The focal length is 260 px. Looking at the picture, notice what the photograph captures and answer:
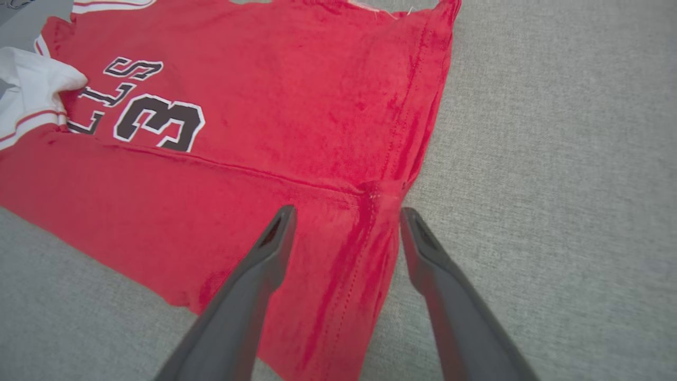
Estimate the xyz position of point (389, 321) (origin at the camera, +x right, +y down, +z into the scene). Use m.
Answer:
(0.025, 0.063, 0.123)

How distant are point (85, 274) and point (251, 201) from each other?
0.402 ft

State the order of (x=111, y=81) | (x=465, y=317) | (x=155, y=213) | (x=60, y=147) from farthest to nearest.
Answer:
(x=111, y=81) → (x=60, y=147) → (x=155, y=213) → (x=465, y=317)

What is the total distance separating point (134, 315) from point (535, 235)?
222mm

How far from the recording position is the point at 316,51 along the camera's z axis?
7.49 inches

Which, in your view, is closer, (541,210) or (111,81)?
(541,210)

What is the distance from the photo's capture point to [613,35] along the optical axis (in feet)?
0.56

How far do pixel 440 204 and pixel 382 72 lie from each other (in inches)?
3.72

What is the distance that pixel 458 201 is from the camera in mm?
137

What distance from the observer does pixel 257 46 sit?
0.20 metres

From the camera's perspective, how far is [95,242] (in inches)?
6.38

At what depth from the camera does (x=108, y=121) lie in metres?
0.20

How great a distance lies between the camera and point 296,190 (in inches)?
5.88

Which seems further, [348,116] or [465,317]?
[348,116]

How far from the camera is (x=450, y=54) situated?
17.6 cm

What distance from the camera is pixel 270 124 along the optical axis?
0.17m

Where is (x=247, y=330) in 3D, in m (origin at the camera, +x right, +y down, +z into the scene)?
(-0.022, 0.035, 0.063)

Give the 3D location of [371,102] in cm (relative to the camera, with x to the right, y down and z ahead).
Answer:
(2.2, -5.5, 16.5)

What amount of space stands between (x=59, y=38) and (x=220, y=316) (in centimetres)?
38.4

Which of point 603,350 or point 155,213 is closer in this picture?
point 603,350

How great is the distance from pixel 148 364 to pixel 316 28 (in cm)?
24.5

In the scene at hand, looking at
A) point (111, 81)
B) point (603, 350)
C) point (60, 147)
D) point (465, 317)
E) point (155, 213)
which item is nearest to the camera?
point (465, 317)

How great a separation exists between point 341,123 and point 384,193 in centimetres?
5.5
